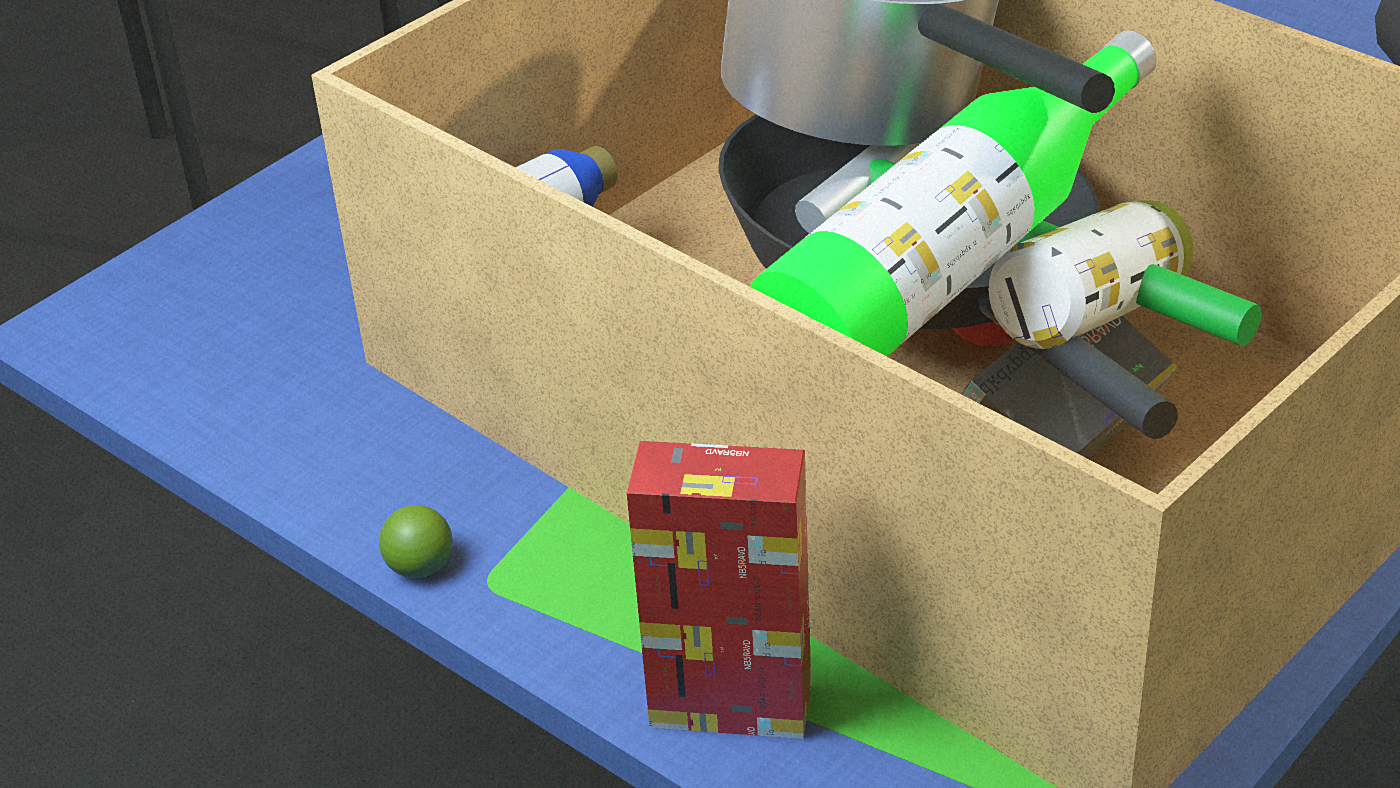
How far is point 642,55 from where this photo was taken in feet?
4.919

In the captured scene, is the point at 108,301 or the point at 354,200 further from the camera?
the point at 108,301

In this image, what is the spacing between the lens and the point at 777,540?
3.501 ft

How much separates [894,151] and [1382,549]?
0.382m

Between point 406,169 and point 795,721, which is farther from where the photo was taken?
point 406,169

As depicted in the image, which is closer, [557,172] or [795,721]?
[795,721]

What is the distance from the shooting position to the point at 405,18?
352.2 centimetres

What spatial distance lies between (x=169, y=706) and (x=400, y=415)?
110.7 centimetres

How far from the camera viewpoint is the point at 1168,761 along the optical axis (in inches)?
43.51

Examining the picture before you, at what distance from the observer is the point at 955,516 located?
106.9 cm

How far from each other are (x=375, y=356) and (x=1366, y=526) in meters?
0.630

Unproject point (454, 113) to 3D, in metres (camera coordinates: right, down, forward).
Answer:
(-0.157, -0.179, 1.385)

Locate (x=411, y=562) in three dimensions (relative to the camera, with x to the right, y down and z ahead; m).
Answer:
(-0.166, 0.097, 1.245)

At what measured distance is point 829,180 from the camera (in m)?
1.344

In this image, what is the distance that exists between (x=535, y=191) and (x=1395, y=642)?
1.488m

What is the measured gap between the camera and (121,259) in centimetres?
153.8

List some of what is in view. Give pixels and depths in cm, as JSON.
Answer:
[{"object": "ball", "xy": [415, 541], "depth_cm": 124.2}, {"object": "box", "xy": [722, 586], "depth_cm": 109.3}]

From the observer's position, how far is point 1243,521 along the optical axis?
1.042m
